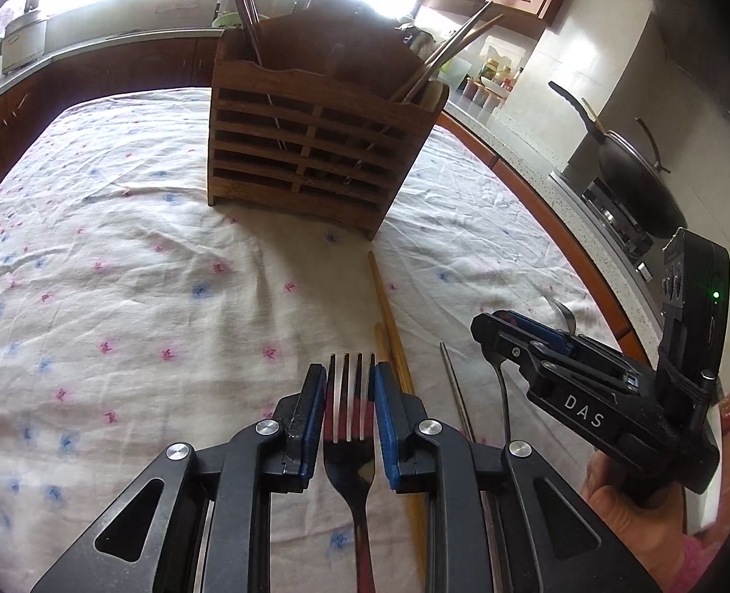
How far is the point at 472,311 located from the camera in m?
0.239

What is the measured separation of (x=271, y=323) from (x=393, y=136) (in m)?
0.143

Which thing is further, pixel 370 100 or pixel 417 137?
pixel 417 137

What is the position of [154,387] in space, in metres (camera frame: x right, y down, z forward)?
(-0.104, 0.046, 0.118)

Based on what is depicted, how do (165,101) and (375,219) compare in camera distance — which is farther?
(165,101)

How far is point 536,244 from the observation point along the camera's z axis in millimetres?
382

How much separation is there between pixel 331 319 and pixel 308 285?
2.8 centimetres

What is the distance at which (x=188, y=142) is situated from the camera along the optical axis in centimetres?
24.5

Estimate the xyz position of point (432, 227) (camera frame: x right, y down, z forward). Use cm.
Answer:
(6.9, -7.0, 29.6)

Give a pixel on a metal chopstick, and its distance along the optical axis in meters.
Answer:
(458,395), 0.183 meters

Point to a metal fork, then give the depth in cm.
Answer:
(352, 443), 11.0 cm

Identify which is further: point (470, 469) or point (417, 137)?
point (417, 137)

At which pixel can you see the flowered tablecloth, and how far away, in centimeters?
[143,269], 15.1 centimeters

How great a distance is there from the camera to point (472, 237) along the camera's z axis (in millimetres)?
315

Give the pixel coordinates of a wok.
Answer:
(638,181)

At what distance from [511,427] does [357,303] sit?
0.143 metres

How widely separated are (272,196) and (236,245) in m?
0.049

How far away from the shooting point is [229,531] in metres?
0.039

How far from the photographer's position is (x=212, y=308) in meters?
0.157

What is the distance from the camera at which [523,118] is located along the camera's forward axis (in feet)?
2.540

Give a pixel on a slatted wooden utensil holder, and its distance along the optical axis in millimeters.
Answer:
[313, 142], 178 millimeters

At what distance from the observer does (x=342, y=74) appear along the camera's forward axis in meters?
0.150
